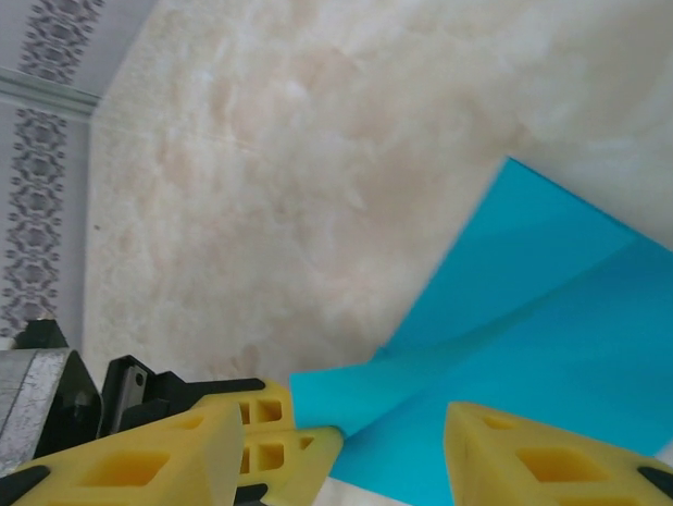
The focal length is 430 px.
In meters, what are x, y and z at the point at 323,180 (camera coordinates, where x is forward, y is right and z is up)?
(0.244, -0.007, 0.041)

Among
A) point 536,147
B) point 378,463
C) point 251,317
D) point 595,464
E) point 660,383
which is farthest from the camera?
point 251,317

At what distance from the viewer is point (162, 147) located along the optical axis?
0.449 meters

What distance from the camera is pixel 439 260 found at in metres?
0.182

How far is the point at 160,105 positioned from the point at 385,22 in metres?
0.332

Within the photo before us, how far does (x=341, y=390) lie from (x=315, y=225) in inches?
4.36

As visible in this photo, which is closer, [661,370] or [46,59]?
[661,370]

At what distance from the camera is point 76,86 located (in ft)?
2.329

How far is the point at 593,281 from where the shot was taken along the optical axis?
0.445ft

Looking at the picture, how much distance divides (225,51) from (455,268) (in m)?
0.284

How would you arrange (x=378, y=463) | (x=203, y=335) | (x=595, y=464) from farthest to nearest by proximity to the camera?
(x=203, y=335)
(x=378, y=463)
(x=595, y=464)

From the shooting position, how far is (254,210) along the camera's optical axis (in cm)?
29.8

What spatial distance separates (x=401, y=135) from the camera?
0.666 ft

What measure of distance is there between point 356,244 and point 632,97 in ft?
0.421

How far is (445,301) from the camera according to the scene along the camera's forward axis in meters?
0.178

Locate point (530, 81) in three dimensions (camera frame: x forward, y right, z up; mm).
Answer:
(158, 72, 64)

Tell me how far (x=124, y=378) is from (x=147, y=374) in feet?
0.040

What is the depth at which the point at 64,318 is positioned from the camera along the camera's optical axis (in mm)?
659

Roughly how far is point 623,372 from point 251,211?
0.236m

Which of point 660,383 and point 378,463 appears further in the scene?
point 378,463

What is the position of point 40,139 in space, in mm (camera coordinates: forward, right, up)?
(701, -484, 185)

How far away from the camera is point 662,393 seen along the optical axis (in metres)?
0.120

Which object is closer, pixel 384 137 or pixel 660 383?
pixel 660 383
